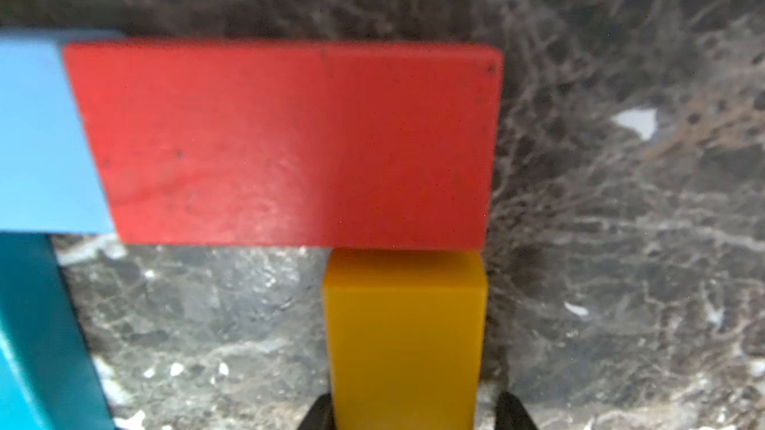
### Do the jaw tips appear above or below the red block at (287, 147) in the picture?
The jaw tips appear below the red block at (287, 147) in the picture.

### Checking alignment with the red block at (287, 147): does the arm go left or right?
Left, I think.

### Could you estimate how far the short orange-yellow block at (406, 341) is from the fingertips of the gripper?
Close to 3.5 centimetres.

